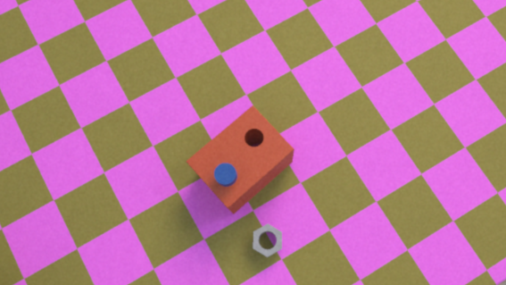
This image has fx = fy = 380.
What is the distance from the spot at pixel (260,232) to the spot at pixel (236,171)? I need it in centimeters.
7 centimetres
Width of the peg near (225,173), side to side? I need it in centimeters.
2 centimetres
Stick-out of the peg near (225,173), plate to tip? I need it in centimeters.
1 centimetre
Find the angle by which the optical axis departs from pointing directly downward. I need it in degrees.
17°
